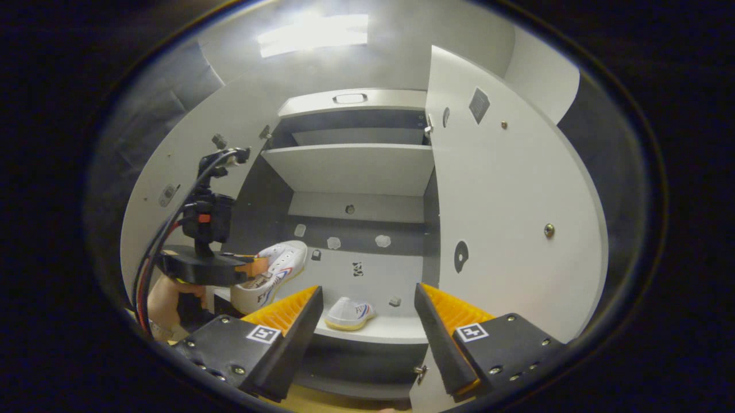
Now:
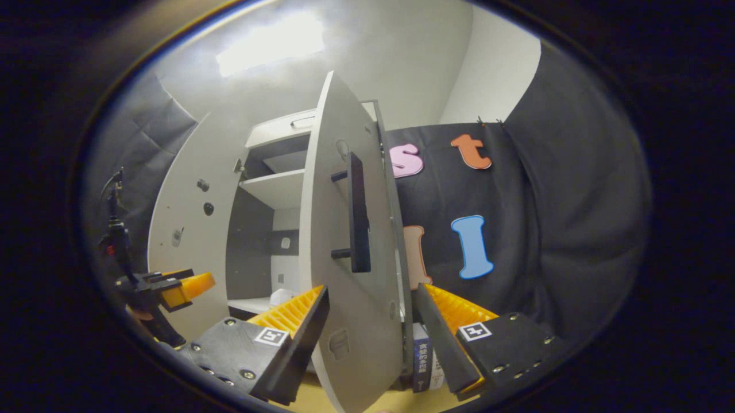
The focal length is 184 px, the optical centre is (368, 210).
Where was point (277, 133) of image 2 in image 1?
[315, 105]
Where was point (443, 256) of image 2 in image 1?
hidden
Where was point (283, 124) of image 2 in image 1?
[324, 98]
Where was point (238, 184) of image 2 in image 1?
[260, 152]
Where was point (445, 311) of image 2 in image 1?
on the gripper
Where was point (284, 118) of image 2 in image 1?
[326, 93]
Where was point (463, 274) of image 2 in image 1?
hidden
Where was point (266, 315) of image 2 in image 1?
on the gripper
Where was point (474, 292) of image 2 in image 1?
hidden
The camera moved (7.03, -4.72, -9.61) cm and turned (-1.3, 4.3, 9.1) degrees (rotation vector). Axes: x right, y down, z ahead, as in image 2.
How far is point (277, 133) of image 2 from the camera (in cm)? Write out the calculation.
Match in image 1: (315, 105)
Lens distortion: too large to triangulate
Depth by eye ≈ 58.5 cm
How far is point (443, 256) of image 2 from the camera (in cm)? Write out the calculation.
Match in image 1: hidden, so can't triangulate
Depth by eye ≈ 69.4 cm
